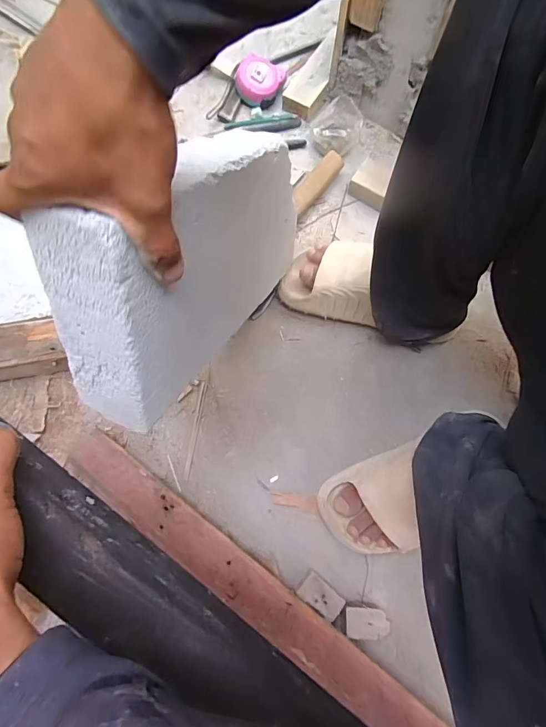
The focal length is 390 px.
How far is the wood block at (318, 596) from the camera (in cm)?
51.8
